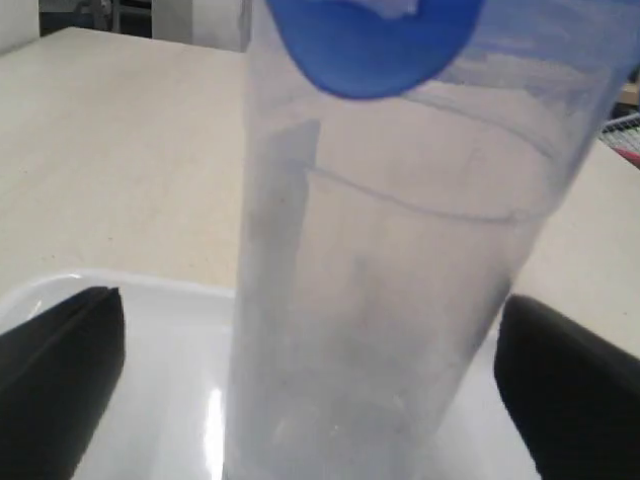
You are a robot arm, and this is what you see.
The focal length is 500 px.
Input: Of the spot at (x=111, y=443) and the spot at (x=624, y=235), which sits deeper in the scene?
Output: The spot at (x=624, y=235) is further.
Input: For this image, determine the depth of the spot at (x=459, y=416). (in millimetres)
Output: Around 211 millimeters.
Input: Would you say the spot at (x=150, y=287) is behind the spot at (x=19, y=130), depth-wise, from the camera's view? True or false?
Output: False
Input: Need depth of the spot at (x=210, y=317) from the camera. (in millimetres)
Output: That's 236 millimeters.
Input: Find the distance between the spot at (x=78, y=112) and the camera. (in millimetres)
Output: Maybe 428 millimeters.
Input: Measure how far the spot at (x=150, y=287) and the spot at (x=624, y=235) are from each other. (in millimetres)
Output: I'd say 335 millimeters.
